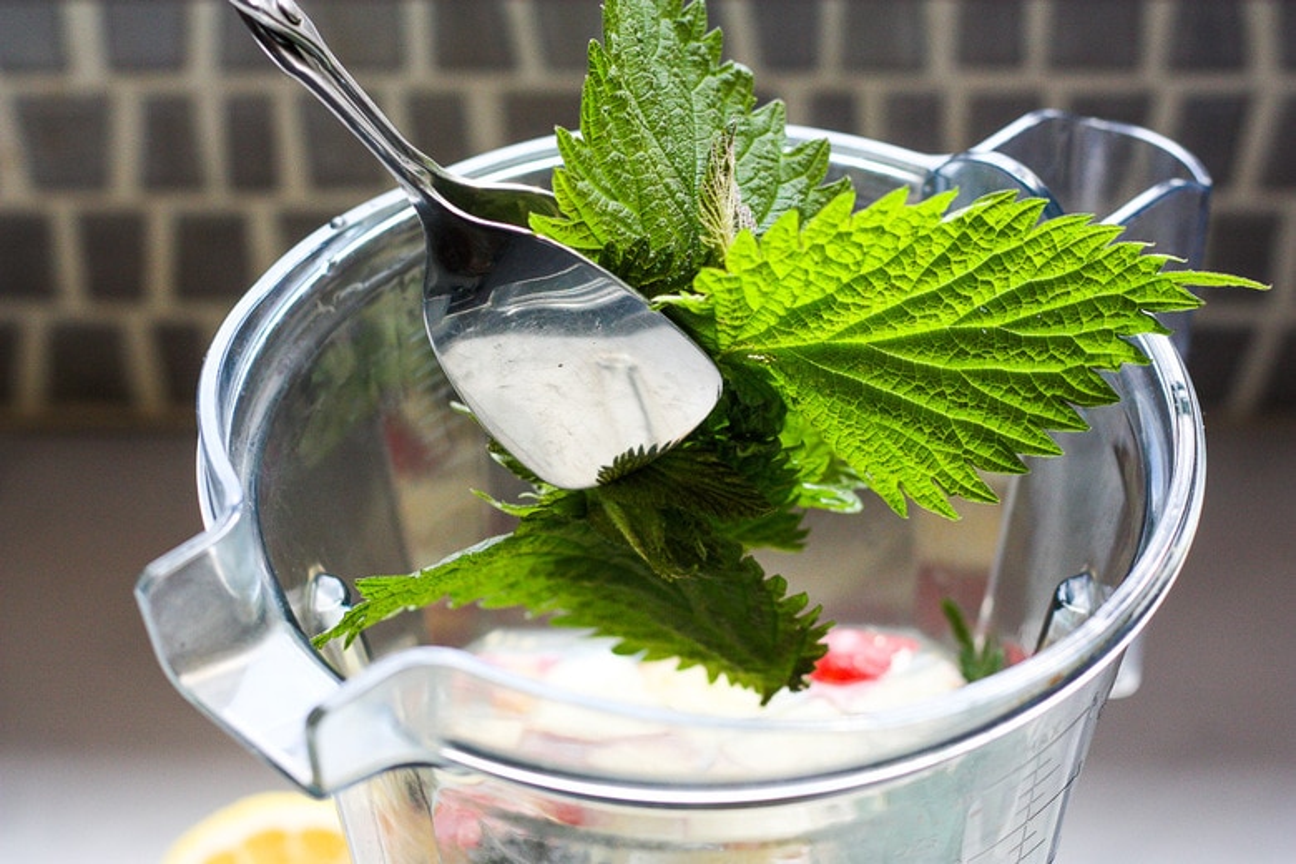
The difference in camera distance, the spot at pixel [188, 314] minus the spot at pixel [250, 658], is 38.2 centimeters.
In camera coordinates, the lemon half has a depth of 74.9 centimeters.
The estimated depth of the spot at pixel [1135, 54] from the camera is 83.2 centimeters.
From the lens, the spot at pixel [181, 740] is about 83.8 centimeters away.
